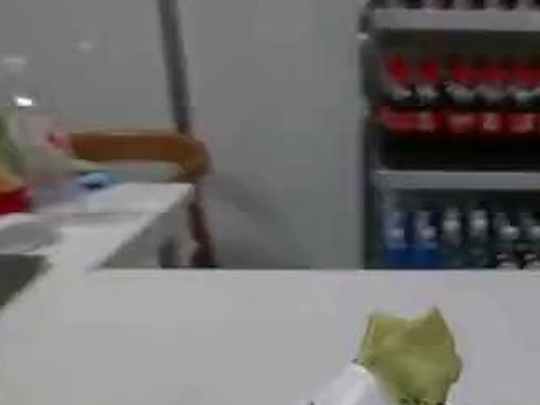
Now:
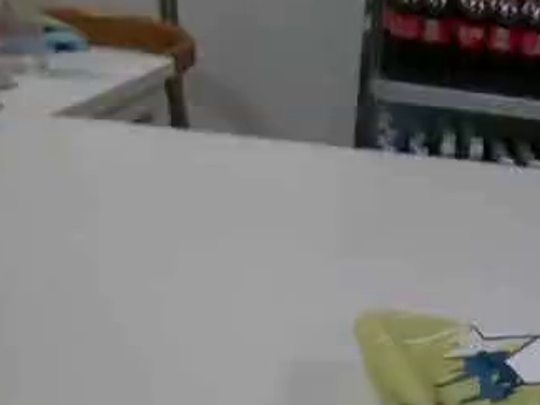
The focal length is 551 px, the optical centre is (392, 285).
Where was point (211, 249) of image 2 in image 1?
[248, 404]
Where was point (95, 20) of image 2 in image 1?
[115, 141]
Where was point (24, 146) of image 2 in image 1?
[75, 308]
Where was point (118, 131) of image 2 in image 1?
[152, 279]
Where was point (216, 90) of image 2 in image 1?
[230, 186]
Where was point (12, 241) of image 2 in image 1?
out of view
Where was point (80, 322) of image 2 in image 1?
out of view
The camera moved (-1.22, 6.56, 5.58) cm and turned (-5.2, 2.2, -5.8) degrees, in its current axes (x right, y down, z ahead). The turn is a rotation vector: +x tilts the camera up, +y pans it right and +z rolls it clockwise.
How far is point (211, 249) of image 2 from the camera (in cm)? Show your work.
Match in image 1: (248, 404)
Lens distortion: small
Without the rotation = (248, 404) rotated by (5.2, -2.2, 5.8) degrees = (219, 338)
Parallax in y = 338 - 249 = 89 px
Pixels from centre = 338 - 285 = 53 px
Depth = (focal length × move down - pixels from centre × move ahead) / parallax = (551 × 6.56 - 53 × 5.58) / 89 = (3614.56 - 295.74) / 89 = 3318.82 / 89 = 37.3 cm
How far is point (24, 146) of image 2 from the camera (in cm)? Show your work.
Match in image 1: (75, 308)
Lens distortion: small
Without the rotation = (75, 308) rotated by (5.2, -2.2, 5.8) degrees = (47, 224)
Parallax in y = 224 - 146 = 78 px
Pixels from centre = 224 - 285 = -61 px
Depth = (focal length × move down - pixels from centre × move ahead) / parallax = (551 × 6.56 - (-61) × 5.58) / 78 = (3614.56 - (-340.38)) / 78 = 3954.94 / 78 = 50.7 cm
